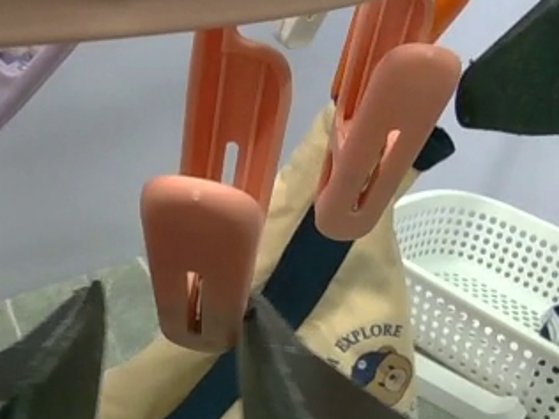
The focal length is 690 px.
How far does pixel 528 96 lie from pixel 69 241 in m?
0.528

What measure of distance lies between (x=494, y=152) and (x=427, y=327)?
0.290 meters

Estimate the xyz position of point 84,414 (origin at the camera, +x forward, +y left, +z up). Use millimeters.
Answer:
(119, 35, -36)

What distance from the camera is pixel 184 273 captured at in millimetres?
120

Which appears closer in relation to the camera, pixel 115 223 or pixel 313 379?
pixel 313 379

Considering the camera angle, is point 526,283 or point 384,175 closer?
point 384,175

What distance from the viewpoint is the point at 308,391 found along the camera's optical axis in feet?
0.300

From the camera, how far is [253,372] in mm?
107

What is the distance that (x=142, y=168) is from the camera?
66.3cm

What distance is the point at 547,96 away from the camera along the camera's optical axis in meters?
0.171

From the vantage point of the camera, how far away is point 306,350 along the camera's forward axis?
10.9 centimetres

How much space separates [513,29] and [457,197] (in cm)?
65.4

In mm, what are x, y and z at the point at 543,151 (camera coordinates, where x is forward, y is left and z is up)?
(804, -290, 64)

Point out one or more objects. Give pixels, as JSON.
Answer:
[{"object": "underwear", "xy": [342, 308]}, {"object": "rim clip", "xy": [386, 140]}]

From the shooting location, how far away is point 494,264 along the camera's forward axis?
80.9 cm

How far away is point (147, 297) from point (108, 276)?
0.049 metres

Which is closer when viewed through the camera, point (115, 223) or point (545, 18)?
point (545, 18)

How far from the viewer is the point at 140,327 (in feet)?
1.961
